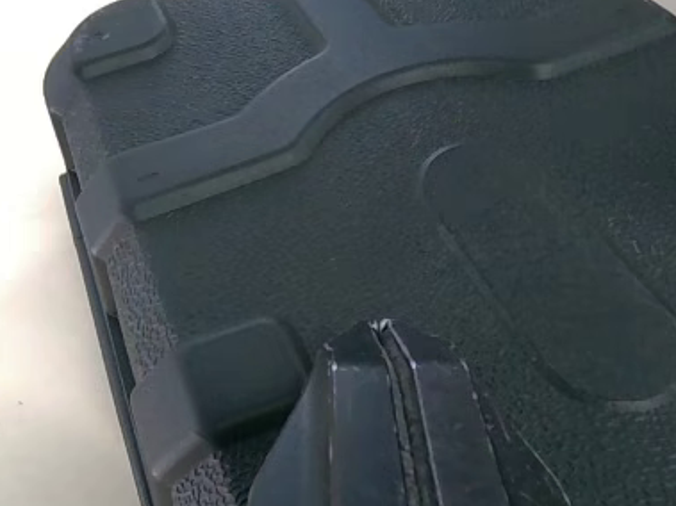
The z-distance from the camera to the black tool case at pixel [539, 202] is 128mm.
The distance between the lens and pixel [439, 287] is 116mm.
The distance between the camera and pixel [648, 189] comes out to 130mm.
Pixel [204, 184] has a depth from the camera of 130mm.
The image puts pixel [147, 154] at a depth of 136mm.
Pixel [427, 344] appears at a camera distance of 83mm.
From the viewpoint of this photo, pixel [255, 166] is 131mm away.
